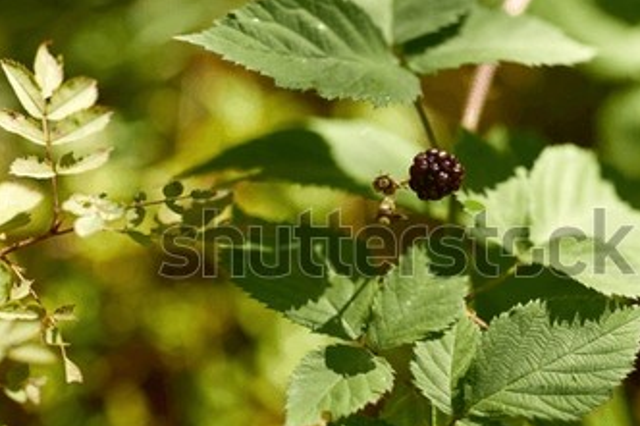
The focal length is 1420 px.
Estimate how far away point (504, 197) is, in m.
0.419
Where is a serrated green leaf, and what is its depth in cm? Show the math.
Position in the image: (313, 47)
Endpoints: (182, 37), (419, 81)
Apparent size = √((419 − 182)² + (81 − 37)²) = 241 px
Physical size ≈ 6.7 cm
Distance = focal length × physical size ÷ apparent size = 1420 × 6.7 ÷ 241 = 39.5 cm
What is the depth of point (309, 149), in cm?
46.2
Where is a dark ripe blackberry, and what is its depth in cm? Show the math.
Position in the image: (434, 174)
Endpoints: (409, 184), (461, 166)
Apparent size = √((461 − 409)² + (184 − 166)²) = 55 px
Physical size ≈ 1.4 cm
Distance = focal length × physical size ÷ apparent size = 1420 × 1.4 ÷ 55 = 36.1 cm
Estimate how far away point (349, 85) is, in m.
0.389
